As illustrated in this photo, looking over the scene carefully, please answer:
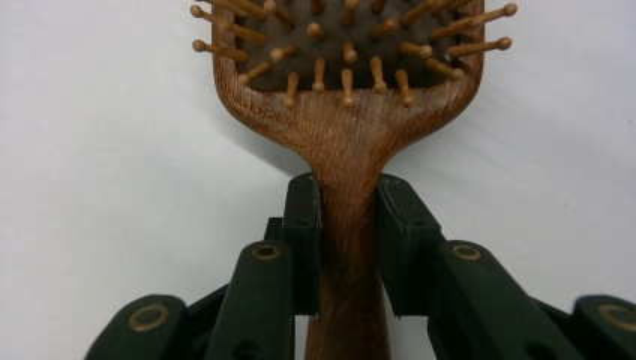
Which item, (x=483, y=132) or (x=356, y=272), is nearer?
(x=356, y=272)

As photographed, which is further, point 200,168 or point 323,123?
point 200,168

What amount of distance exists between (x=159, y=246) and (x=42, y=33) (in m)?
0.097

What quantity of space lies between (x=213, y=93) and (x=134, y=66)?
3.3 centimetres

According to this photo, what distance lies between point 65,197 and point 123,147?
0.028 metres

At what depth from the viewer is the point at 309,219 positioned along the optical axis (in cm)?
6.8

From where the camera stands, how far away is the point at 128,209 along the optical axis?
11.9 cm

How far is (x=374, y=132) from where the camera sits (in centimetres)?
7.7

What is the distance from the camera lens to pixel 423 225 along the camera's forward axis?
65mm

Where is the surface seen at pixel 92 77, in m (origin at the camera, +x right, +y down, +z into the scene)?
(-0.087, -0.040, 0.125)

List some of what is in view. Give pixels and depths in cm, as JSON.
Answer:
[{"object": "brush", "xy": [348, 96], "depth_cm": 7.4}]

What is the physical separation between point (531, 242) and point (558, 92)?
0.192ft

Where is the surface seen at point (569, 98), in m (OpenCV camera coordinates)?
(0.096, -0.031, 0.124)

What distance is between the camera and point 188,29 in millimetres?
128

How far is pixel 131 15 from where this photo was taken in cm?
12.9

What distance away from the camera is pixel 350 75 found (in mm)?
75

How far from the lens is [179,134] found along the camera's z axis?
12.2cm
